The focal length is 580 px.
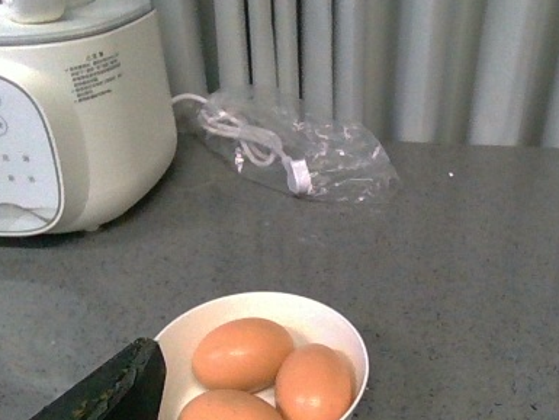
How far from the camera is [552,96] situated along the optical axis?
0.67 metres

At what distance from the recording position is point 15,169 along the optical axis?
445 millimetres

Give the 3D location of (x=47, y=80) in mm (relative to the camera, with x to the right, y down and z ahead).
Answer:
(-160, -89, 422)

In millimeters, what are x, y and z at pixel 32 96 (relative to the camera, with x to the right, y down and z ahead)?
(-167, -77, 415)

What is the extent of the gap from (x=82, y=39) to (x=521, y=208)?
1.329 feet

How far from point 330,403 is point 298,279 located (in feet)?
0.54

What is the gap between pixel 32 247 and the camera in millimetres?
505

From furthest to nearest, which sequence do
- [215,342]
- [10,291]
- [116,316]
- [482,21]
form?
[482,21]
[10,291]
[116,316]
[215,342]

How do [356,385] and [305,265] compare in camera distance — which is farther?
[305,265]

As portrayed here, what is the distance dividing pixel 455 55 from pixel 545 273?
31.8cm

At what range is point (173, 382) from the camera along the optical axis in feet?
1.07

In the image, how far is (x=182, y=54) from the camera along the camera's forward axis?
67.8cm

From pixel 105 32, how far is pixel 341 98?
0.31m

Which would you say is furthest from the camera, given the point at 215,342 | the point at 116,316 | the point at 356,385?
the point at 116,316

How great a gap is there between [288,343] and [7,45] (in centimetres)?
27.6

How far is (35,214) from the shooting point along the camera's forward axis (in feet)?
1.52

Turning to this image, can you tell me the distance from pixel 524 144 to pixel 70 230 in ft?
1.73

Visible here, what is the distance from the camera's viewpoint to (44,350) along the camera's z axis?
39.1 centimetres

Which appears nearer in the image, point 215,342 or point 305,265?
point 215,342

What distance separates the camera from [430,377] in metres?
0.35

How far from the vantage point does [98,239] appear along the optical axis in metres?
0.51

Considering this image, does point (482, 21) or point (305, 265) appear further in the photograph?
point (482, 21)

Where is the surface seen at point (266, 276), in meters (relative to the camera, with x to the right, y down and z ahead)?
(-0.009, 0.052, 0.452)
